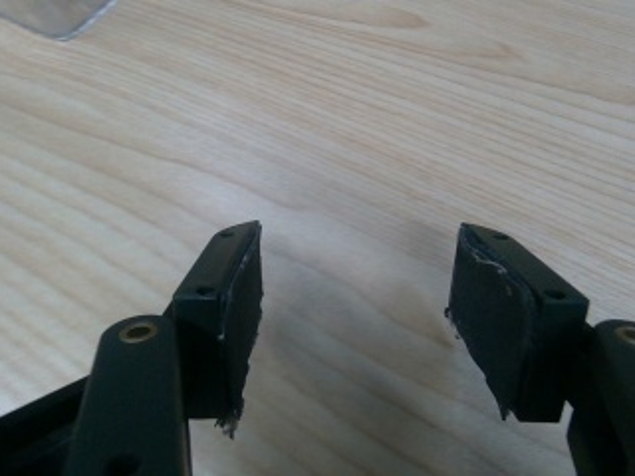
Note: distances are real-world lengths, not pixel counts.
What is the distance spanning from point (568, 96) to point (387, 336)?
0.108 meters

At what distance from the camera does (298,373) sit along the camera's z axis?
4.30 inches

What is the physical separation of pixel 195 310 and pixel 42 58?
0.146 meters

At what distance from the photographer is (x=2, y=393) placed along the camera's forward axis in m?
0.107

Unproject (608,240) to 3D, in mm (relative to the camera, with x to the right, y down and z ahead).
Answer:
(85, 1, 125)

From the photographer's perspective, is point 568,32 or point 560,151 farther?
point 568,32

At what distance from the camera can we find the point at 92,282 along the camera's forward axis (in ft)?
0.393

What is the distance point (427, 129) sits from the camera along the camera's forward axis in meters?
0.143

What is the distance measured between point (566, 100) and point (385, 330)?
10.5cm

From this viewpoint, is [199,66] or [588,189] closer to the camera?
[588,189]

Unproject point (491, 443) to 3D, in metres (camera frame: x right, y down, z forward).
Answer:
(0.041, 0.049, 0.102)

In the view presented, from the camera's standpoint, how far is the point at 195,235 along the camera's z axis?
0.414 ft

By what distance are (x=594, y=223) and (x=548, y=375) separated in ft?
0.254

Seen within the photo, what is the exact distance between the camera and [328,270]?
0.121 m

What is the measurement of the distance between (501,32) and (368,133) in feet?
0.237

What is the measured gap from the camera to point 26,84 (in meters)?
0.153

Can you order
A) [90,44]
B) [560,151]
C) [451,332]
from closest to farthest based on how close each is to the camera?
[451,332]
[560,151]
[90,44]

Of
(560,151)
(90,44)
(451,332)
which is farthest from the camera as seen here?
(90,44)

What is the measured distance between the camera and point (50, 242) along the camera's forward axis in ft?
0.411

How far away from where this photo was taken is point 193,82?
0.153m

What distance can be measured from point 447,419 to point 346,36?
13.5cm

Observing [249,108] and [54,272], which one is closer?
[54,272]

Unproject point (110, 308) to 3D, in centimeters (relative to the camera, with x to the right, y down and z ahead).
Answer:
(-5.6, 1.9, 11.7)
